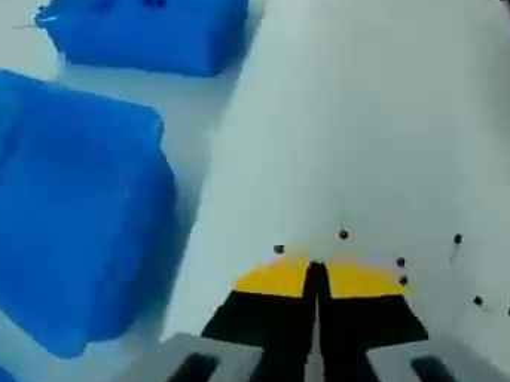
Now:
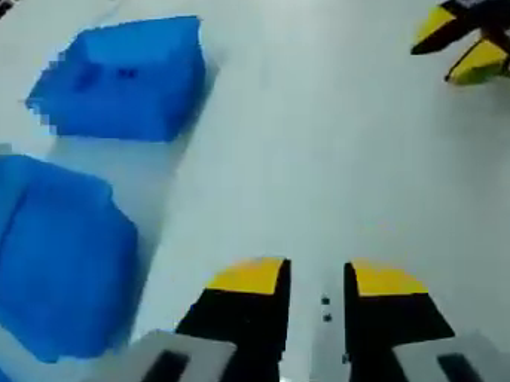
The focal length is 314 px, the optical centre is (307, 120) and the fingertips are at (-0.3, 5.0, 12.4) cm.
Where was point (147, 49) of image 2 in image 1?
out of view
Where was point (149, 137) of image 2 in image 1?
[188, 70]
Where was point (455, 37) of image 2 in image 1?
out of view
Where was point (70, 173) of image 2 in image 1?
[102, 99]
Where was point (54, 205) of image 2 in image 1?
[70, 140]
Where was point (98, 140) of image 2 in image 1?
[119, 70]
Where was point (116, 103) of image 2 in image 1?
[146, 30]
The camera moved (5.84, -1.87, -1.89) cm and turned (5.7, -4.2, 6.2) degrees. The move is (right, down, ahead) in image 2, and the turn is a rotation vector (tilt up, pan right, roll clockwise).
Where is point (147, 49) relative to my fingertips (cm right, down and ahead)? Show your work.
Match in image 1: out of view, so can't triangulate
Depth ≈ 29.5 cm
Right of the camera ≈ -16.9 cm
Down from the camera ≈ -7.5 cm
From the fingertips = (right, down, depth) − fingertips = (-16.9, -7.5, 29.5) − (-0.3, 5.0, 12.4) = (-16.6, -12.5, 17.1) cm
If I closed now, would that point be between the fingertips? no
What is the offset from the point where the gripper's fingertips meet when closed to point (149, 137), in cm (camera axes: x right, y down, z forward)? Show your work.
Match in image 1: (188, 70)
Lens distortion: too large to triangulate
Depth ≈ 23.5 cm
Right of the camera ≈ -13.1 cm
Down from the camera ≈ 1.4 cm
From the fingertips = (right, down, depth) − fingertips = (-13.1, 1.4, 23.5) − (-0.3, 5.0, 12.4) = (-12.8, -3.6, 11.1) cm
If I closed now, would that point be between the fingertips? no
